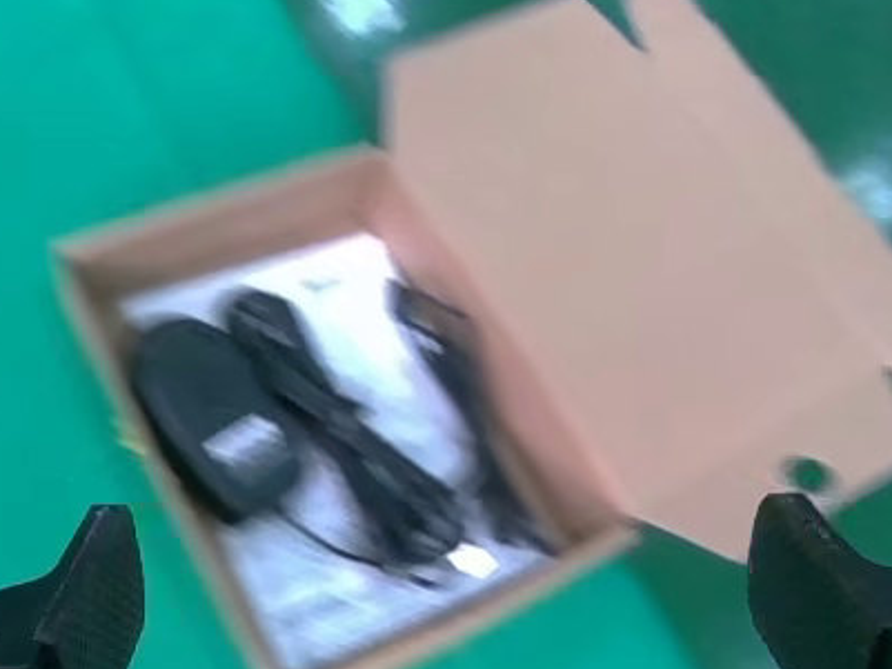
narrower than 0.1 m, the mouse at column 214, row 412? Yep
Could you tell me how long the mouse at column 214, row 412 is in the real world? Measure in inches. That's around 4.1 in.
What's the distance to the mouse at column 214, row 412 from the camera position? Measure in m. 0.447 m or so.
